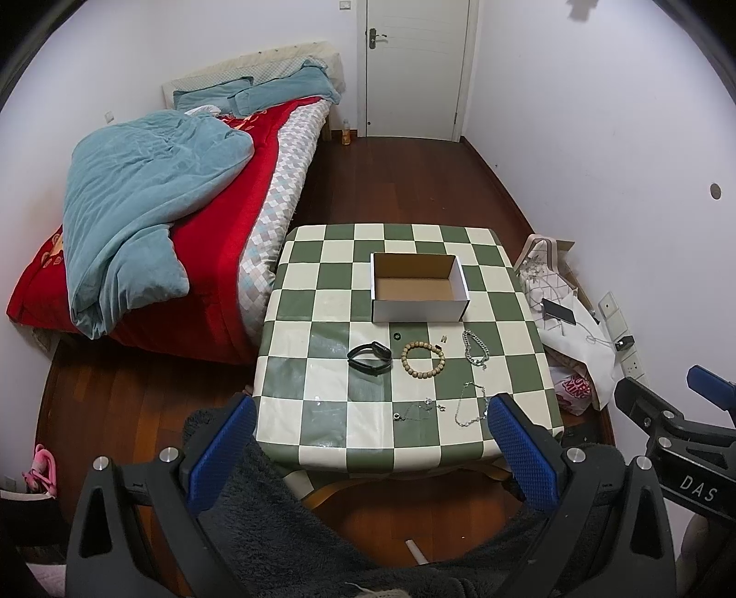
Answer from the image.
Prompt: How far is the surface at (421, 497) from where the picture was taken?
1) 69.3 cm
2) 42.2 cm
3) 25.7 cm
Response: 1) 69.3 cm

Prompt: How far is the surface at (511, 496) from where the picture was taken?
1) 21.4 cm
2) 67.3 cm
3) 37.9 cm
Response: 2) 67.3 cm

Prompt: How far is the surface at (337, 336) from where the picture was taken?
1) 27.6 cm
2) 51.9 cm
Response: 2) 51.9 cm

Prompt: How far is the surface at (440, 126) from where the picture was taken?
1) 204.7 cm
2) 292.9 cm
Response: 1) 204.7 cm

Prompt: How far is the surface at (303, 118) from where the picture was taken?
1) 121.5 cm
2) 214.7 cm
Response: 1) 121.5 cm

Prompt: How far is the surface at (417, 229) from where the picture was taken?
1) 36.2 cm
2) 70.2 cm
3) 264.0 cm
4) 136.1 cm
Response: 2) 70.2 cm

